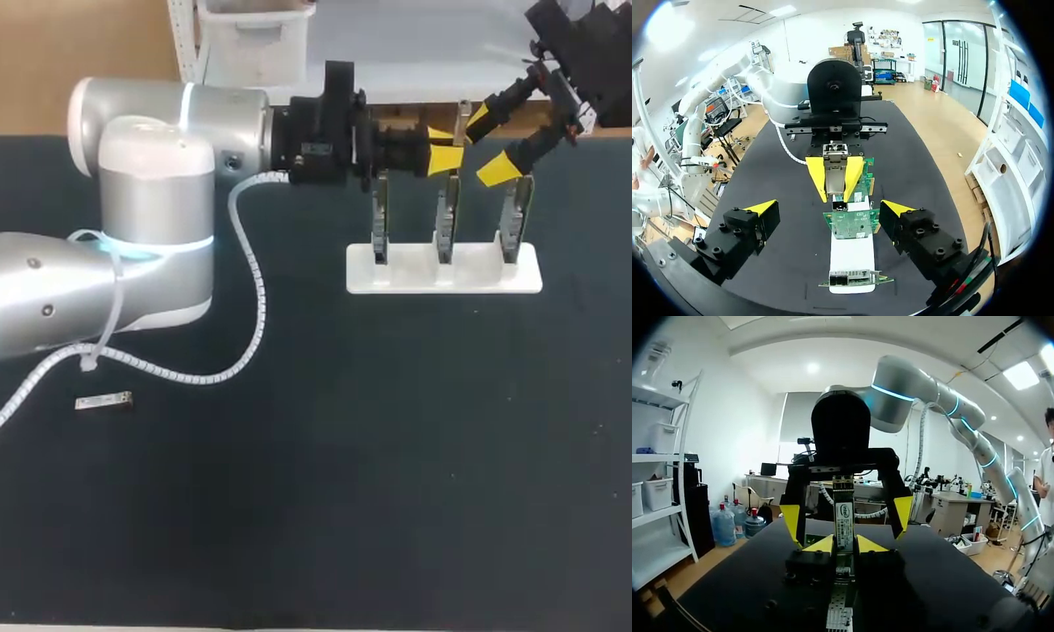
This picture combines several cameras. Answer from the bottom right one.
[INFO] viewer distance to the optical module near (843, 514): 0.11 m.
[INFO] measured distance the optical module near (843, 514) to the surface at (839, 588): 0.07 m.
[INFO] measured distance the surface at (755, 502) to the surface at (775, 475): 0.87 m.
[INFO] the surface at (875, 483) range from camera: 2.64 m.
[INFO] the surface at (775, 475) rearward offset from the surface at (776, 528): 2.07 m.
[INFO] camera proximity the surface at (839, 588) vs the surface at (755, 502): The surface at (839, 588).
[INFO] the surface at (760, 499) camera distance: 1.83 m.
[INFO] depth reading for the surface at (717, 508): 1.30 m.
